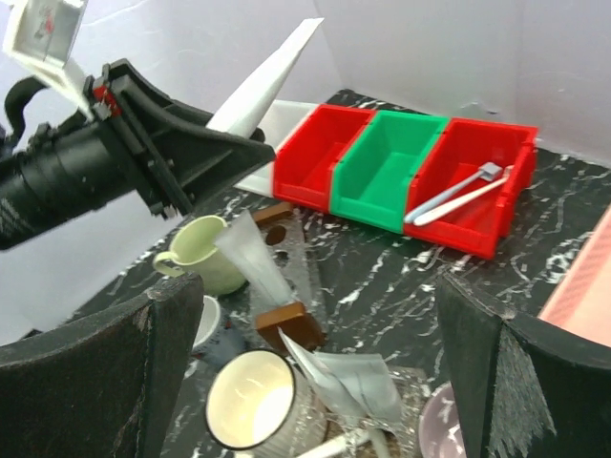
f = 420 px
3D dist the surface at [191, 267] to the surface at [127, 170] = 0.295 m.
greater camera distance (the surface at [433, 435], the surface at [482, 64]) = The surface at [482, 64].
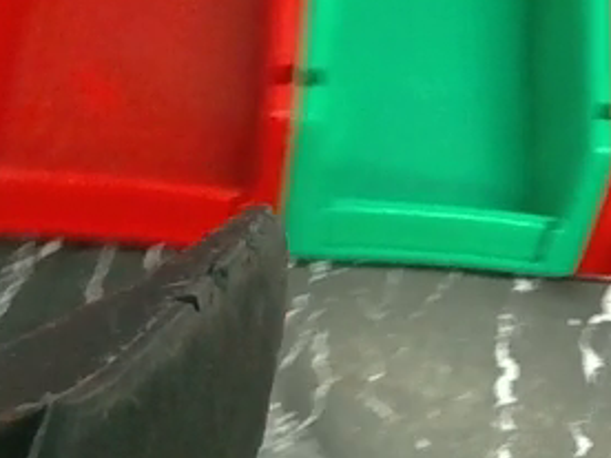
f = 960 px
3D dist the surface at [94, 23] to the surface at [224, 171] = 0.084 m.
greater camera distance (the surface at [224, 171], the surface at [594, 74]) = The surface at [224, 171].
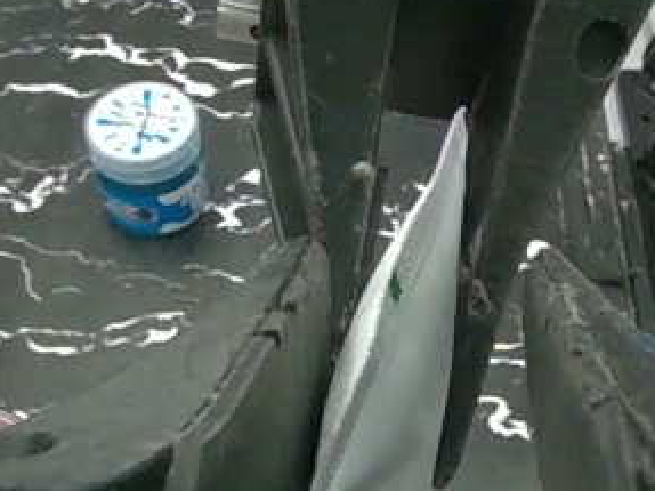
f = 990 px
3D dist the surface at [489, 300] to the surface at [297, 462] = 0.050 m.
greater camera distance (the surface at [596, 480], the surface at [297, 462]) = The surface at [297, 462].
